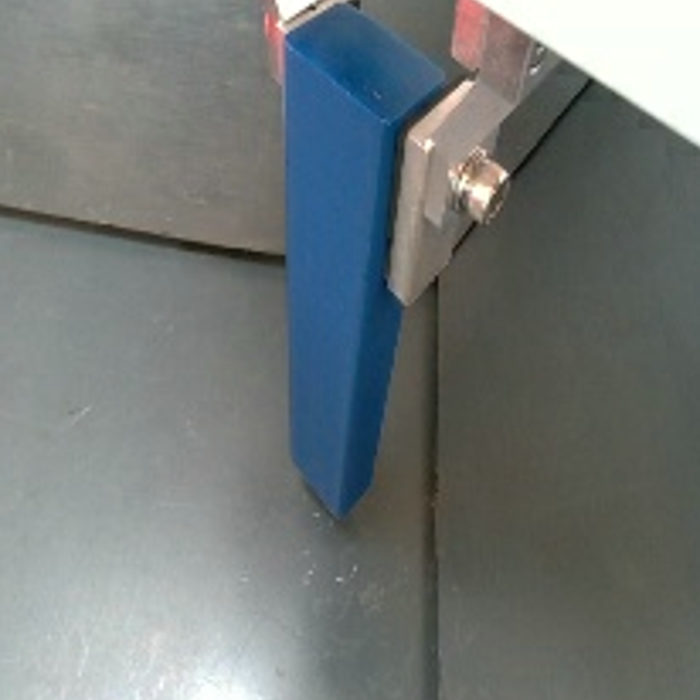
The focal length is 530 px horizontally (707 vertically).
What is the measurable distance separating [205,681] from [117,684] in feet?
0.112

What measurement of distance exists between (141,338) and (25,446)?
0.219 ft

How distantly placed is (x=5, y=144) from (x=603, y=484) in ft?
1.100

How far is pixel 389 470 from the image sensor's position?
0.257 metres

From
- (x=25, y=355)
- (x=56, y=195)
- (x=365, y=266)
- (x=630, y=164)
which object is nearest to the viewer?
(x=365, y=266)

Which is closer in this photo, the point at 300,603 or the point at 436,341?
the point at 300,603

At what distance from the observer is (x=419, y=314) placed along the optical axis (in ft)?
0.995

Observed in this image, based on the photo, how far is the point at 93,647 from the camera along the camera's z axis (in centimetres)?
21.1

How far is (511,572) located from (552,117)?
184 millimetres

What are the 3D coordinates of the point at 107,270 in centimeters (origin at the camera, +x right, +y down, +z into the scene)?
(-13.9, -3.4, 29.8)

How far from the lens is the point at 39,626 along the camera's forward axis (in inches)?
8.36

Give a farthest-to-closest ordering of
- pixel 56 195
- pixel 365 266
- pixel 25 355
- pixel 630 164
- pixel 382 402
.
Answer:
pixel 56 195 → pixel 25 355 → pixel 630 164 → pixel 382 402 → pixel 365 266

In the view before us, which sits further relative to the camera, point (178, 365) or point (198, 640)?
point (178, 365)

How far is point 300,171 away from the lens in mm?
138

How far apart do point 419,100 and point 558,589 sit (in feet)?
0.464

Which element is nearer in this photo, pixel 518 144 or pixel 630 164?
pixel 630 164

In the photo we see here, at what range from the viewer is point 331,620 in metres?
0.224

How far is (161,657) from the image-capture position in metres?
0.211

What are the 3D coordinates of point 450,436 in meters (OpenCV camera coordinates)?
(0.046, 0.030, 0.250)

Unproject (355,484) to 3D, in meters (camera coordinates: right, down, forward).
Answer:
(0.002, 0.040, 0.217)

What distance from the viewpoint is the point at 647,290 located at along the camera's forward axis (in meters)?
0.213

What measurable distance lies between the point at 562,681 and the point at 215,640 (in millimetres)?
130

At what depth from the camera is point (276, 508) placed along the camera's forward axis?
0.244 metres
